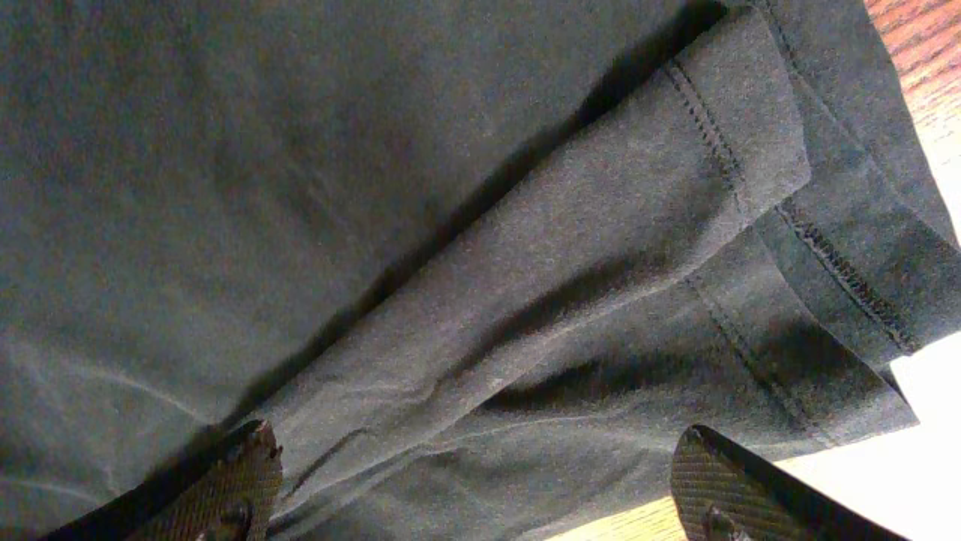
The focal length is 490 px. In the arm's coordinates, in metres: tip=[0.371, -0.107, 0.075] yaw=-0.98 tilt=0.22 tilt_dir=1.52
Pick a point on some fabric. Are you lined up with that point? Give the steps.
Fabric: at (485, 238)
Going straight down, the gripper lands at: (516, 310)
Error right in the image ≈ -0.011 m
Error up in the image ≈ 0.024 m
Image right, in the arm's axes = (cos(yaw), sin(yaw)) = (cos(-0.98), sin(-0.98)) = (0.557, -0.830)
Image up, in the arm's axes = (-sin(yaw), cos(yaw)) = (0.830, 0.557)
Move = error right · image right + error up · image up = -0.011 · (0.557, -0.830) + 0.024 · (0.830, 0.557) = (0.014, 0.022) m
Goal = tip + move = (0.371, -0.107) + (0.014, 0.022) = (0.385, -0.085) m
Length of the move = √(0.014² + 0.022²) = 0.026 m
Lined up (within 0.02 m)? 0.026 ≥ 0.02, so no
